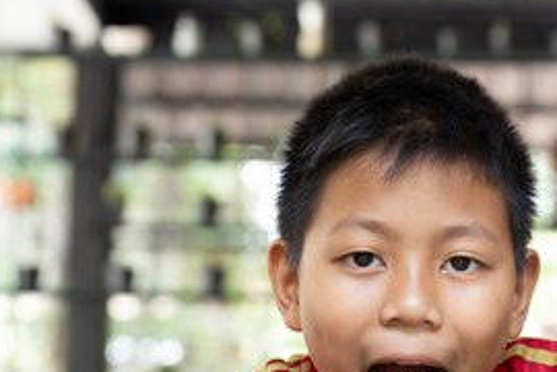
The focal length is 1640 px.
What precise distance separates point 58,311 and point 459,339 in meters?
6.89

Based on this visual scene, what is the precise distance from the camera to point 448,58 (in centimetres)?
652

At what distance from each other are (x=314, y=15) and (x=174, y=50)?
23.7 inches

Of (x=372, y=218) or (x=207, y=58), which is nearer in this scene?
(x=372, y=218)

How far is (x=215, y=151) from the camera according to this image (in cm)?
713

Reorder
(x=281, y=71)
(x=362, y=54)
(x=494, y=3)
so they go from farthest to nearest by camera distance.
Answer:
(x=494, y=3), (x=281, y=71), (x=362, y=54)

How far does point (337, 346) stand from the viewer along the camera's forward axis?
1.15 m

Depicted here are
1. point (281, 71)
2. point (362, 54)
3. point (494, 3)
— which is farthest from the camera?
point (494, 3)

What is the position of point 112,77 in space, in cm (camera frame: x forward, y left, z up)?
(887, 88, 57)

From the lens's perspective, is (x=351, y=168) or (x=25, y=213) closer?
(x=351, y=168)

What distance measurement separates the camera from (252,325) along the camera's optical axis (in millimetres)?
7147

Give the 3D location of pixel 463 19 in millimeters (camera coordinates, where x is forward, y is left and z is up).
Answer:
(10318, -1161, 1046)

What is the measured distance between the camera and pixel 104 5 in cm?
1006

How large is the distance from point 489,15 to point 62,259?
3.54 meters

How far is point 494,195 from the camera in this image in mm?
1189

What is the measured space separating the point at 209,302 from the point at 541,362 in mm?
5757

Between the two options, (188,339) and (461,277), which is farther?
(188,339)

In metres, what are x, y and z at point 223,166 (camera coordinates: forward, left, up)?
(7.15, 0.23, 0.08)

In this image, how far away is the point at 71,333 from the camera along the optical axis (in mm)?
7856

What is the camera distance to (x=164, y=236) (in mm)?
7302

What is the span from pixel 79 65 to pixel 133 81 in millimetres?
1883

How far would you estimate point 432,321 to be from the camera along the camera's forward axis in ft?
3.63

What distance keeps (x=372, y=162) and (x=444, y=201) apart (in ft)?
0.21
